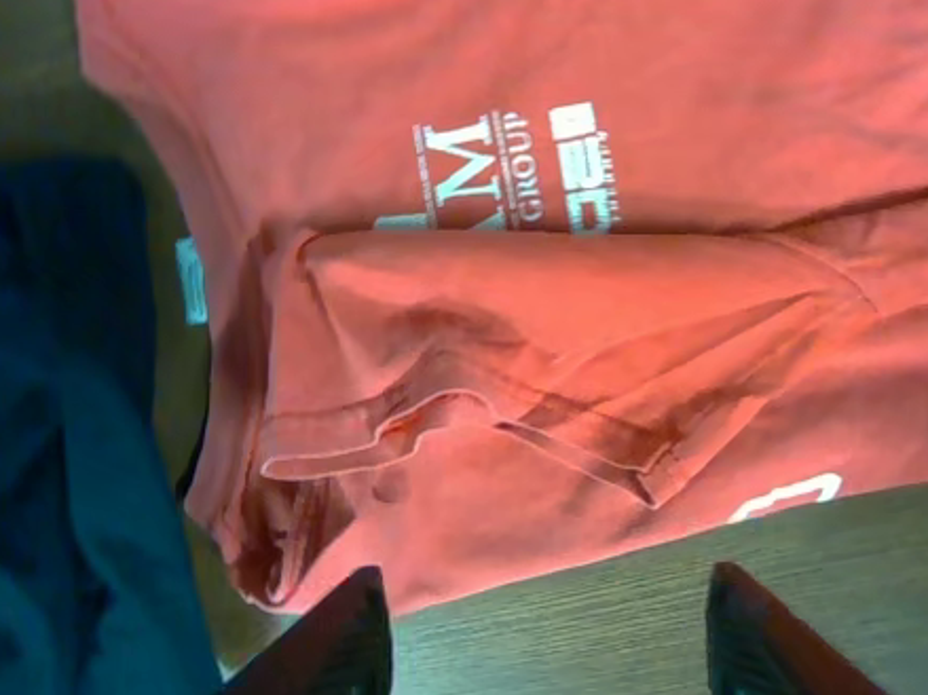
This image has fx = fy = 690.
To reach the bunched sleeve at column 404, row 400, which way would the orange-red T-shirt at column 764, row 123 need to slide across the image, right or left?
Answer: left
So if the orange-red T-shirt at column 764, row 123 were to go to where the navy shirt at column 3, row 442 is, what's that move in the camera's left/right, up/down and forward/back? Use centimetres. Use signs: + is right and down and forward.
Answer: [-25, 11, -2]
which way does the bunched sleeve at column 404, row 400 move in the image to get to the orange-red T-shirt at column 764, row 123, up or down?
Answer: up
